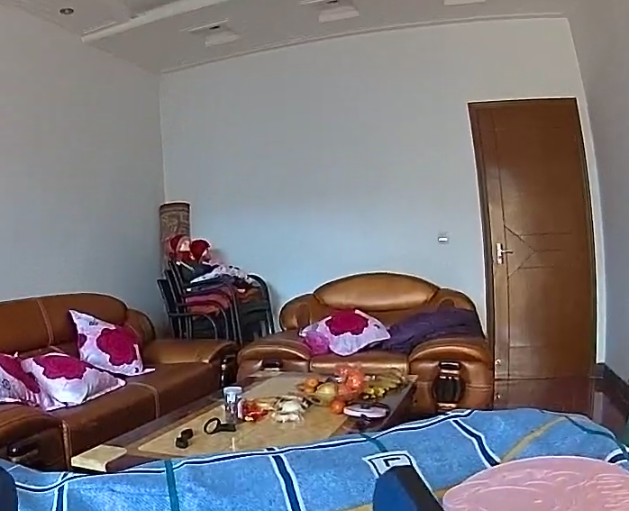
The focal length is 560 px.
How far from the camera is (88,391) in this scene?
237.3 cm

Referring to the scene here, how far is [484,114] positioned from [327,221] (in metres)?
1.573

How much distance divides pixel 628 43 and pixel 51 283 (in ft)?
13.205

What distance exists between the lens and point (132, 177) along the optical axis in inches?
170.30

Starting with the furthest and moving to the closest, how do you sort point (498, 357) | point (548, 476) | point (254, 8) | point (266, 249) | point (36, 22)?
1. point (266, 249)
2. point (498, 357)
3. point (254, 8)
4. point (36, 22)
5. point (548, 476)

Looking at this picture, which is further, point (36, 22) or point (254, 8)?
point (254, 8)

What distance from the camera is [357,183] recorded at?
442.8cm

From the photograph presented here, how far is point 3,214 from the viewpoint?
2947 millimetres

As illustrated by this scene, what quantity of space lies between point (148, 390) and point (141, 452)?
1207 mm

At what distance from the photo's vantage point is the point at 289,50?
4.596 meters

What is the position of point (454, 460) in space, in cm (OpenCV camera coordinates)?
(11.2, 15.0, 39.1)

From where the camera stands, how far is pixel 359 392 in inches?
78.22

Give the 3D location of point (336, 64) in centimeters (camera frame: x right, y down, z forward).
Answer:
(23.8, -160.8, 450.6)

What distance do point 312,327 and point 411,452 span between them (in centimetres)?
327.3

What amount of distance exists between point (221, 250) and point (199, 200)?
491 millimetres

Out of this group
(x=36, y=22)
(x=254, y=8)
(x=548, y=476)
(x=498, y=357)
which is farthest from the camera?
(x=498, y=357)

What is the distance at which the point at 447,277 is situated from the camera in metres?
4.245

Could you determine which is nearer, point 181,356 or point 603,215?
point 181,356

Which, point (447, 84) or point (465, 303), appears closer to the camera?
point (465, 303)

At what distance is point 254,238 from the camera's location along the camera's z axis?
14.988 feet

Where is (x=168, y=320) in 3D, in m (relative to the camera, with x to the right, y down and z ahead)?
(-1.149, 0.508, 4.233)

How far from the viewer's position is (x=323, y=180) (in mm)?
4486

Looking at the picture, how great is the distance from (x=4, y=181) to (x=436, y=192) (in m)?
3.129
